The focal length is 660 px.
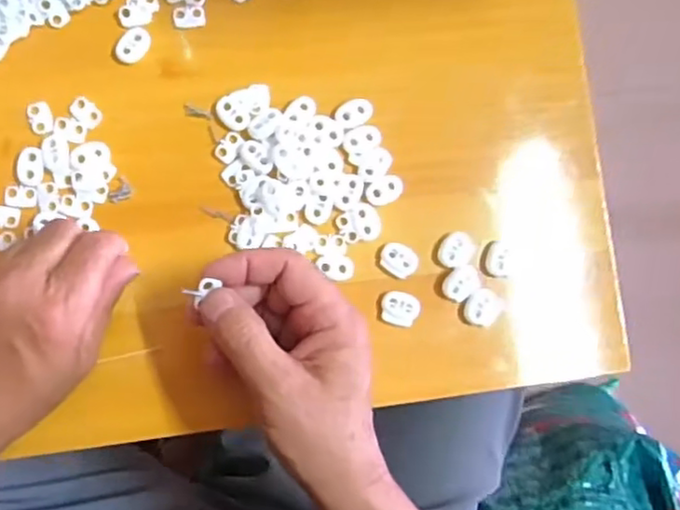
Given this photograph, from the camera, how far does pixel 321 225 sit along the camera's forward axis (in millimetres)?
399

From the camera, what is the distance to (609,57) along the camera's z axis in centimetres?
154.9

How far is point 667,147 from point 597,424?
35.45 inches

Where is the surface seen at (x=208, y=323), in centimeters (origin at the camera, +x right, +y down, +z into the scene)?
(-6.7, 3.5, 32.6)

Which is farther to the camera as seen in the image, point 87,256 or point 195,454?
point 195,454

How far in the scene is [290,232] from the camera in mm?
397

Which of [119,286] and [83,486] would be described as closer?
[119,286]

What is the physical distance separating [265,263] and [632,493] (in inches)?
21.43

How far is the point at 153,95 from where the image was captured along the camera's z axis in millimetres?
388

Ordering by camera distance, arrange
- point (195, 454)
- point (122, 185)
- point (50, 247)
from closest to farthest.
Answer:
point (50, 247), point (122, 185), point (195, 454)

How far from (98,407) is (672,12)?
1.419 m

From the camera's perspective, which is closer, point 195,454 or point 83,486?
point 83,486

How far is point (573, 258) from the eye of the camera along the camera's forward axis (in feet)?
1.467

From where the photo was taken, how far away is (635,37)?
1.493m

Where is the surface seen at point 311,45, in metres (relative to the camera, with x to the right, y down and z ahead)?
(-0.020, -0.129, 0.420)

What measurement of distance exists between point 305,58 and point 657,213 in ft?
4.514

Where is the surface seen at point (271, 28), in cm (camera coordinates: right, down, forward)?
(-4.4, -13.8, 41.3)

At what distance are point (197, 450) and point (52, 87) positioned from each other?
1.017 ft

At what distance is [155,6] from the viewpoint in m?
0.392

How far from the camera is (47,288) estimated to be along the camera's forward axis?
29.7 cm

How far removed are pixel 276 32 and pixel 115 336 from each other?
0.685ft

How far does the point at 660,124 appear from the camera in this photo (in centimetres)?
148.4

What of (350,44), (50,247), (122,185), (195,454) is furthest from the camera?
(195,454)
